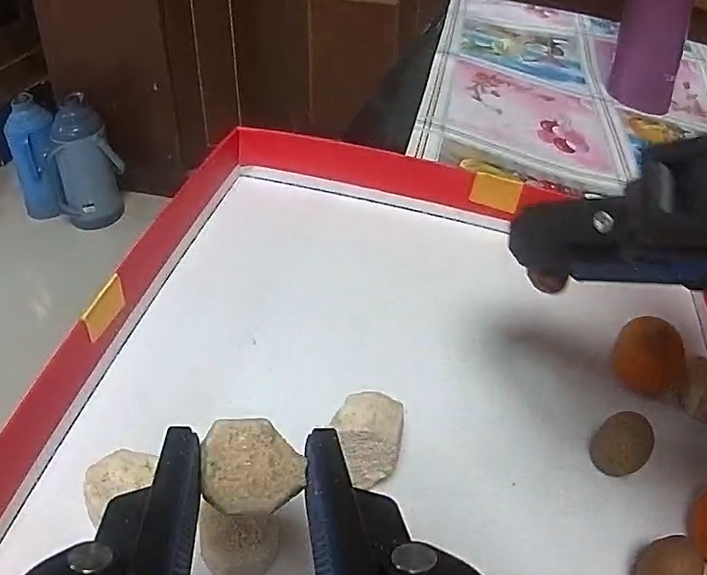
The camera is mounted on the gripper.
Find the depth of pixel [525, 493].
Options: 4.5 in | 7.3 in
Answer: 7.3 in
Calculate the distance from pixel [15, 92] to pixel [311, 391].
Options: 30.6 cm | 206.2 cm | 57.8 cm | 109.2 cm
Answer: 206.2 cm
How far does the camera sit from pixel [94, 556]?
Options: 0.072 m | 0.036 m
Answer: 0.072 m
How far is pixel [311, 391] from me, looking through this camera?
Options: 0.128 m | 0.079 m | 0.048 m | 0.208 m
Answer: 0.208 m
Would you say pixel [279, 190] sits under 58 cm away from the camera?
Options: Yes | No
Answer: Yes
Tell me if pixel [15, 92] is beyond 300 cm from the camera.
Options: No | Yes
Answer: No
